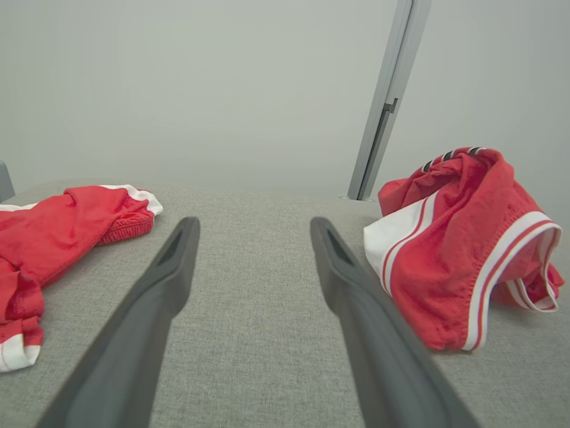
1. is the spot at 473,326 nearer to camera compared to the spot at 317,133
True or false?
true
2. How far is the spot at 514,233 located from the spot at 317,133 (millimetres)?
548 mm
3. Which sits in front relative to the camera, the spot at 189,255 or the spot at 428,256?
the spot at 189,255
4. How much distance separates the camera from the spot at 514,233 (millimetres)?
240 mm
